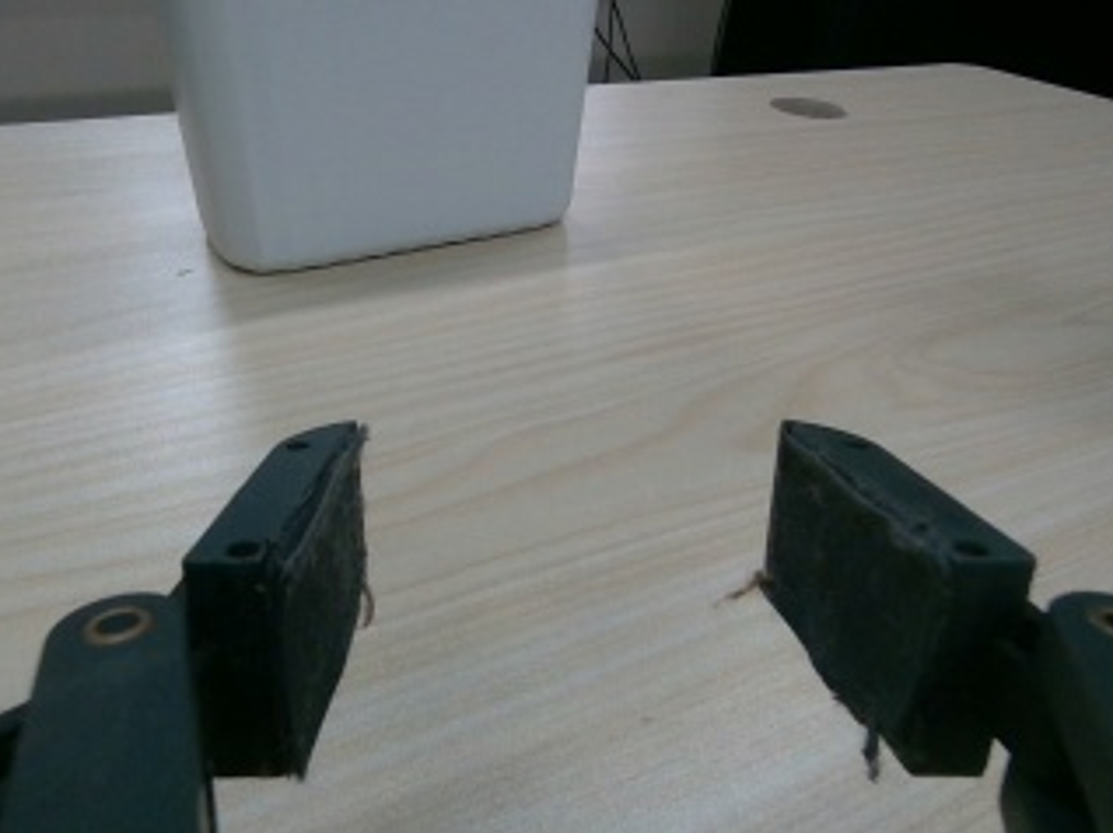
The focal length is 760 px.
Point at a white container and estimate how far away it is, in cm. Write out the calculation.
Location: (379, 113)
Edge pixels: (183, 136), (575, 136)
Span in pixels = 575 - 183 = 392 px
Real span ≈ 13.8 cm
Depth = focal length * real span / span in pixels = 760 * 13.8 / 392 = 26.8 cm
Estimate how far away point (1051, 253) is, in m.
0.33
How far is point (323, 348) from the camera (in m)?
0.23
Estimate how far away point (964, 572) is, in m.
0.07
